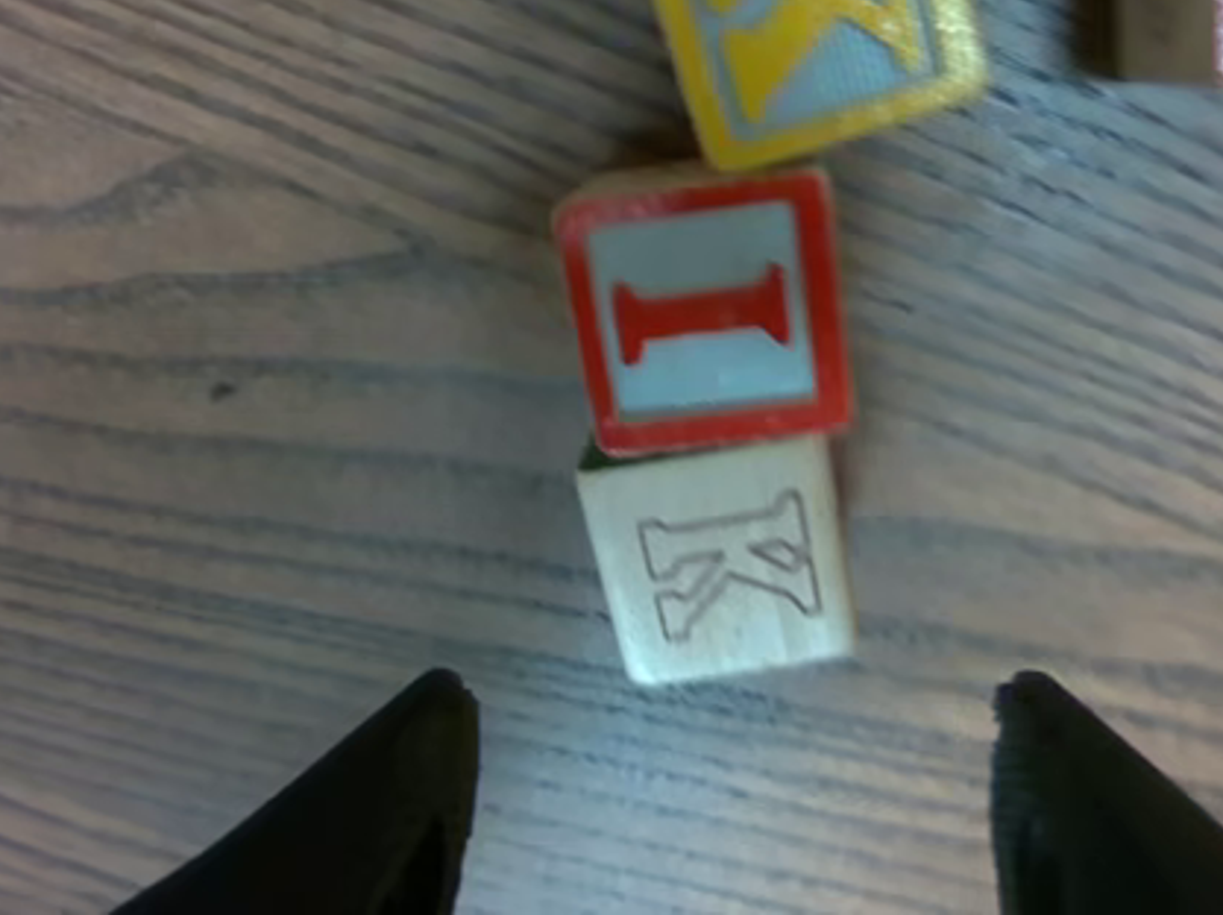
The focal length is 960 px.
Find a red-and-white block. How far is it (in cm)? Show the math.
Location: (696, 250)
Edge pixels: (688, 172), (717, 443)
Span in the image = sqrt((717 - 688)**2 + (443 - 172)**2) = 273 px
Real span ~ 3.0 cm
Distance from the camera = focal length * real span / span in the image = 960 * 3.0 / 273 = 10.5 cm
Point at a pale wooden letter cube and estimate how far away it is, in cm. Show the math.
Location: (714, 523)
Edge pixels: (603, 576), (841, 541)
Span in the image = sqrt((841 - 603)**2 + (576 - 541)**2) = 241 px
Real span ~ 2.9 cm
Distance from the camera = focal length * real span / span in the image = 960 * 2.9 / 241 = 11.6 cm
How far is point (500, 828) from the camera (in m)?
0.166
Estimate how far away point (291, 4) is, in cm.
12.5
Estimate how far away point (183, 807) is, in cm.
16.8
